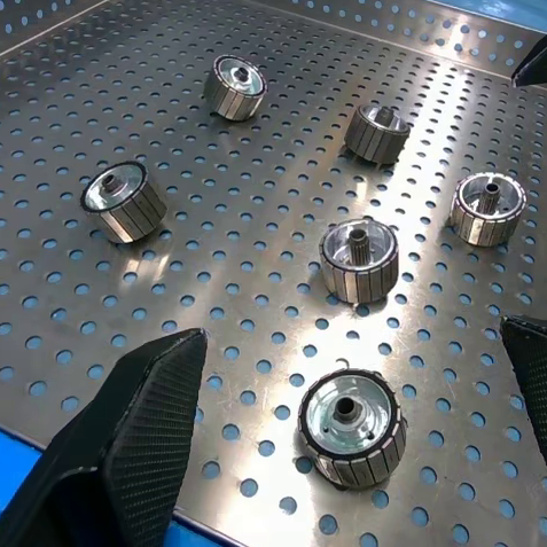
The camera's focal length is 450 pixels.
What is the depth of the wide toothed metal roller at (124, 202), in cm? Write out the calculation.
True size ≈ 4.2 cm
Endpoints: (102, 172), (148, 233)
Size in the image = √((148 − 102)² + (233 − 172)²) = 76 px
Distance from the camera = focal length × true size / size in the image = 450 × 4.2 / 76 = 24.9 cm
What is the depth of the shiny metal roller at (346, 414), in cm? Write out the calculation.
True size ≈ 4.6 cm
Endpoints: (330, 374), (374, 484)
Size in the image = √((374 − 330)² + (484 − 374)²) = 118 px
Distance from the camera = focal length × true size / size in the image = 450 × 4.6 / 118 = 17.5 cm
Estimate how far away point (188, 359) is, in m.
0.095
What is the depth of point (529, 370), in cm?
9.4
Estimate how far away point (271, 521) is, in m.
0.174
